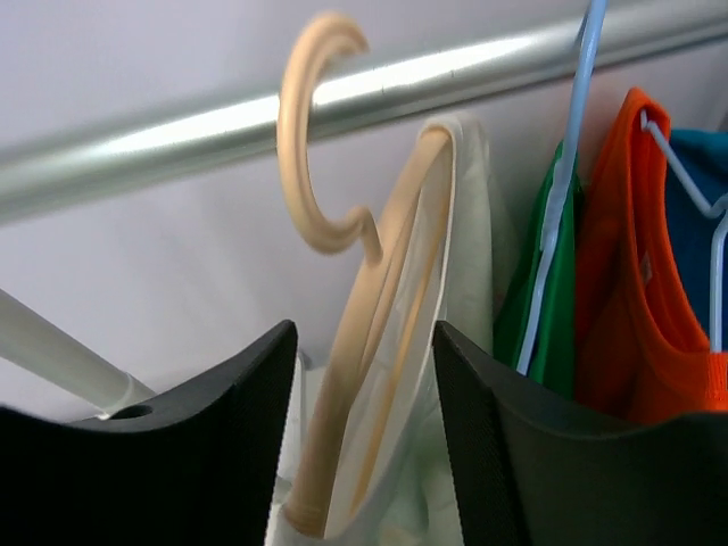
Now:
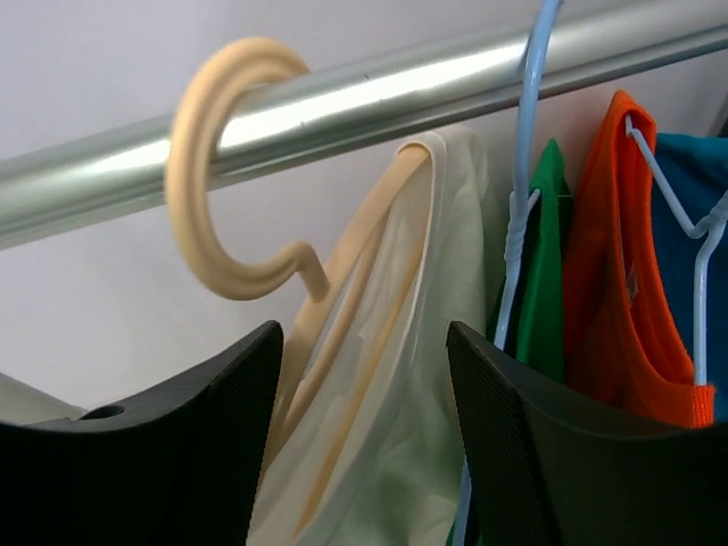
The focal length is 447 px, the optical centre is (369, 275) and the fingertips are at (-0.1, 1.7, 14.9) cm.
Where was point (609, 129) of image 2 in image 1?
[623, 123]
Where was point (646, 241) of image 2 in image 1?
[660, 229]
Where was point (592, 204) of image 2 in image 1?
[604, 195]
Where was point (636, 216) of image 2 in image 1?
[650, 206]
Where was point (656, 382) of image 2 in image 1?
[668, 353]
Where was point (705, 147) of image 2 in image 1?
[717, 142]
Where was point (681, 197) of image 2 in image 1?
[697, 182]
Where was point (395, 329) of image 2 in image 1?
[423, 308]
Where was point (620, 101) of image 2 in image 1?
[634, 98]
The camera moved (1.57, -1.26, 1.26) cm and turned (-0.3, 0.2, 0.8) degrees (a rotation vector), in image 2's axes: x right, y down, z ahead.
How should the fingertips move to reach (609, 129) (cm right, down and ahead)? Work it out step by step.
In image 1: (623, 123)
Lens distortion: small
With the camera's turn undone = (623, 123) rotated by (0.3, -0.2, -0.8) degrees = (619, 117)
Parallax in y = 117 − 129 = -12 px
Pixels from centre = 117 − 275 = -158 px
Depth = (focal length × move down − pixels from centre × move ahead) ÷ parallax = (447 × (-1.26) − (-158) × 1.26) ÷ (-12) = (-563.22 − (-199.08)) ÷ (-12) = -364.14 ÷ (-12) = 30.3 cm
Right of the camera ≈ 16.5 cm
Down from the camera ≈ -10.1 cm
From the fingertips = (right, down, depth) − fingertips = (16.5, -10.1, 30.3) − (-0.1, 1.7, 14.9) = (16.6, -11.8, 15.4) cm
Would the fingertips close on that exact spot? no
